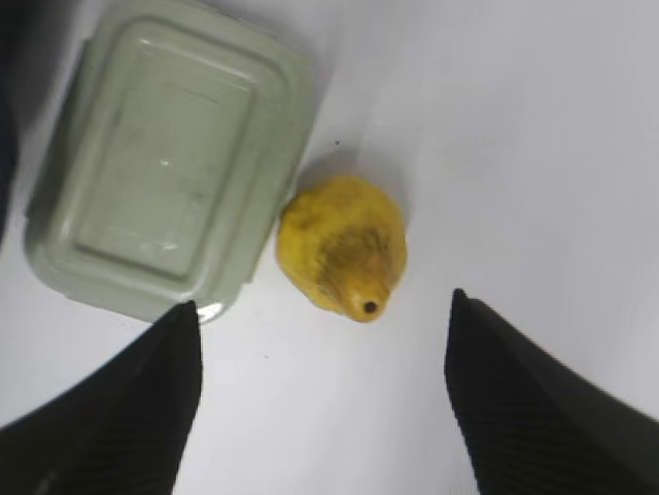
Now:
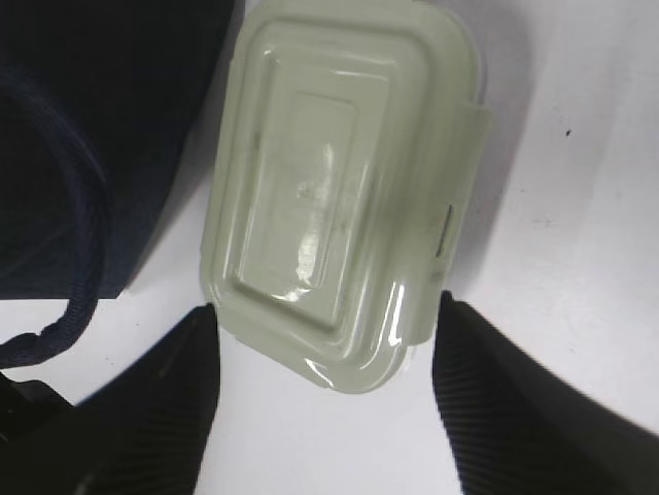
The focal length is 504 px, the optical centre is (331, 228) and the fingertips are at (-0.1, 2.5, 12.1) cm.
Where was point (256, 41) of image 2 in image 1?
[128, 32]
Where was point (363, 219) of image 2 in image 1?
[220, 193]
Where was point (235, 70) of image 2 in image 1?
[92, 51]
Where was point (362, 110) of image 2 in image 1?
[226, 111]
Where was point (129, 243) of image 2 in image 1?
out of view
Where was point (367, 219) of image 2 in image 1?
[222, 193]
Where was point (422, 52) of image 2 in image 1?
[280, 80]
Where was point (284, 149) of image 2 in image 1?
[147, 129]
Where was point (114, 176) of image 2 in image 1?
out of view
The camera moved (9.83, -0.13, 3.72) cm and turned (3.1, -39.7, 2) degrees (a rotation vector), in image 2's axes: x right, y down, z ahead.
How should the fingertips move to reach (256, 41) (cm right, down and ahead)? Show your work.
In image 1: (128, 32)
Lens distortion: small
Without the rotation = (128, 32) rotated by (-3.1, 39.7, -2) degrees = (487, 70)
Parallax in x = 487 - 256 = 231 px
Pixels from centre = 487 - 331 = 156 px
Depth = (focal length × move right - pixels from centre × move ahead) / parallax = (504 × 9.83 - 156 × 3.72) / 231 = (4954.32 - 580.32) / 231 = 4374 / 231 = 18.9 cm
Right of the camera = (x - centre x) × depth / focal length = (256 - 331) × 18.9 / 504 = -2.8 cm
Down from the camera = (y - centre y) × depth / focal length = (41 - 228) × 18.9 / 504 = -7.0 cm
Offset = (right, down, depth) - fingertips = (-2.8, -7.0, 18.9) - (-0.1, 2.5, 12.1) = (-2.7, -9.5, 6.8) cm
Between the fingers? no
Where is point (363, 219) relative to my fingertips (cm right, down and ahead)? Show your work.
In image 1: (220, 193)
Lens distortion: small
Without the rotation = (220, 193) rotated by (-3.1, 39.7, -2) degrees = (590, 217)
Parallax in x = 590 - 363 = 227 px
Pixels from centre = 590 - 331 = 259 px
Depth = (focal length × move right - pixels from centre × move ahead) / parallax = (504 × 9.83 - 259 × 3.72) / 227 = (4954.32 - 963.48) / 227 = 3990.84 / 227 = 17.6 cm
Right of the camera = (x - centre x) × depth / focal length = (363 - 331) × 17.6 / 504 = 1.1 cm
Down from the camera = (y - centre y) × depth / focal length = (219 - 228) × 17.6 / 504 = -0.3 cm
Offset = (right, down, depth) - fingertips = (1.1, -0.3, 17.6) - (-0.1, 2.5, 12.1) = (1.2, -2.8, 5.5) cm
Between the fingers? no
